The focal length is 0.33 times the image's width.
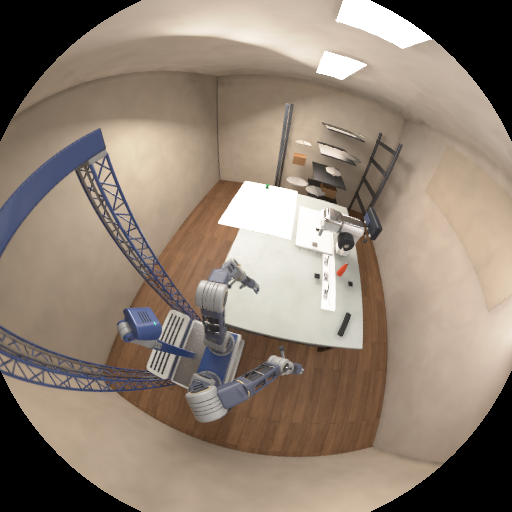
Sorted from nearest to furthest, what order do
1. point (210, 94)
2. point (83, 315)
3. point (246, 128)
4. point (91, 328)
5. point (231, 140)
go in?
point (83, 315) → point (91, 328) → point (210, 94) → point (246, 128) → point (231, 140)

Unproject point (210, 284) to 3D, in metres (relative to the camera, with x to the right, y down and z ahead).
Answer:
(-0.149, 0.093, 0.534)

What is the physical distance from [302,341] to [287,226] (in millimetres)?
1166

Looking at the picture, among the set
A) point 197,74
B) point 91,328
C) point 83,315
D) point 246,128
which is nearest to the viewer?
point 83,315

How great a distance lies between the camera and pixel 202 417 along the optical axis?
0.283 meters

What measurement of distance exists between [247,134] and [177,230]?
7.620 feet

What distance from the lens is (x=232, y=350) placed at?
870 millimetres

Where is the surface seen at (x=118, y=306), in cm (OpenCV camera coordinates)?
(-172.9, 63.5, 156.3)

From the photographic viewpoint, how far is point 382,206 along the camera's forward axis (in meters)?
2.604

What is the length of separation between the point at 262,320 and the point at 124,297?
5.947 ft

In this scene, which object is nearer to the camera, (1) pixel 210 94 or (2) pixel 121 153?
(2) pixel 121 153

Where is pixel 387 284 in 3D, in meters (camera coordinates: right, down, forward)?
(2.116, 0.458, 2.116)

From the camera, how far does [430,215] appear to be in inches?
51.40

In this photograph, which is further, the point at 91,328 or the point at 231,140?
the point at 231,140

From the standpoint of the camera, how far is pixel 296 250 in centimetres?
159.3

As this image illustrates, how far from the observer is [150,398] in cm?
114.4

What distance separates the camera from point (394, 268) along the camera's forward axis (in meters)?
2.019

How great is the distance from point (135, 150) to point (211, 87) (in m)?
2.042

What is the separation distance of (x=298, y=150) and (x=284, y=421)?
420.9 centimetres

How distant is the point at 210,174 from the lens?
127.69 inches

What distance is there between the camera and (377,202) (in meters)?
2.811

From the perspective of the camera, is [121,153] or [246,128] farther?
[246,128]

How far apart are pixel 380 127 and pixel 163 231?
4.225 m
